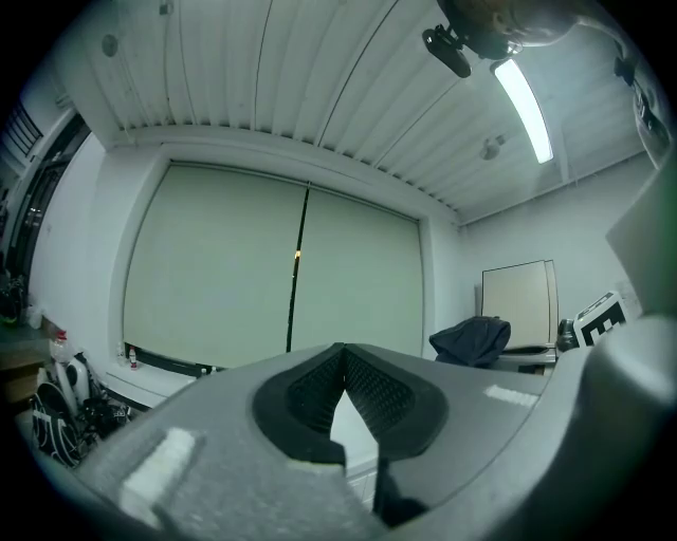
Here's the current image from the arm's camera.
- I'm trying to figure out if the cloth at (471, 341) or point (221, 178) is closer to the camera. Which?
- It's the cloth at (471, 341).
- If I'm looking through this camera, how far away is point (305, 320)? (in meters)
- About 1.378 m from the camera.
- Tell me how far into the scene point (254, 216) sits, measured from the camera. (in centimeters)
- I'd estimate 137.2 cm.
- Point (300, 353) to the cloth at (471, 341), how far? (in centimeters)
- Looks like 22.1 cm.
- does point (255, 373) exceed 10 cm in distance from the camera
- Nope.
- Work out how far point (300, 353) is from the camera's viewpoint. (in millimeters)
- Around 92 mm.
